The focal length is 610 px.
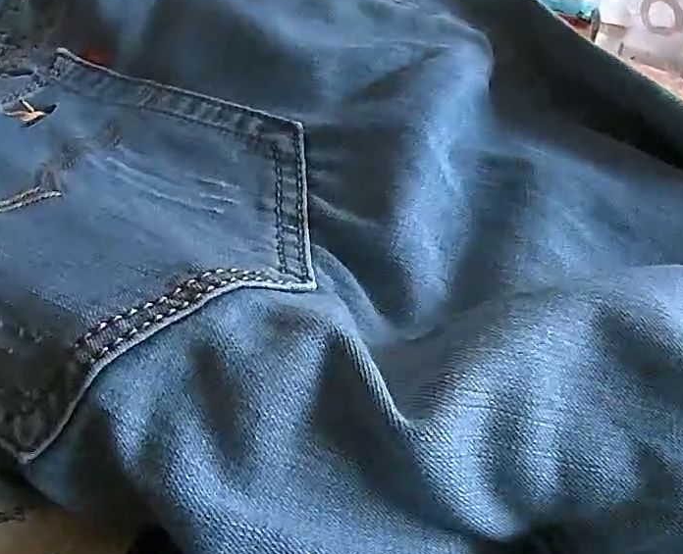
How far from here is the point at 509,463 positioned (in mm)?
97

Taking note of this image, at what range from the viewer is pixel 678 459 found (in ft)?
0.322

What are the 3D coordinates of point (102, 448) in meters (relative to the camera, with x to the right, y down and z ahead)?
(-0.042, 0.028, 0.097)

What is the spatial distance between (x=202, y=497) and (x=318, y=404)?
2.5cm

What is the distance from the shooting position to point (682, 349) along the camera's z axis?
4.18 inches

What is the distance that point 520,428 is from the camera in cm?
9.9

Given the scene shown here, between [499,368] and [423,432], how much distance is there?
20 mm

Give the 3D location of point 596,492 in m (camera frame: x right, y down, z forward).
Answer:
(0.046, 0.037, 0.098)

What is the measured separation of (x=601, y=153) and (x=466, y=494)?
0.150 metres

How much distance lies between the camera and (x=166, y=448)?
9.3 centimetres

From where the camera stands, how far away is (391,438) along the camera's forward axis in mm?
95

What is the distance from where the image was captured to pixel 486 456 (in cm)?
9.7

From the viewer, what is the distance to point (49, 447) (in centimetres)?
10.2

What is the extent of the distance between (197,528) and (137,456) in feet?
0.051

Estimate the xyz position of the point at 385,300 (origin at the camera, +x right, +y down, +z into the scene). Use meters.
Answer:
(0.010, 0.006, 0.145)

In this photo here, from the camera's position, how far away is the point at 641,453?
100 mm

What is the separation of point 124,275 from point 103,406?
3.0cm
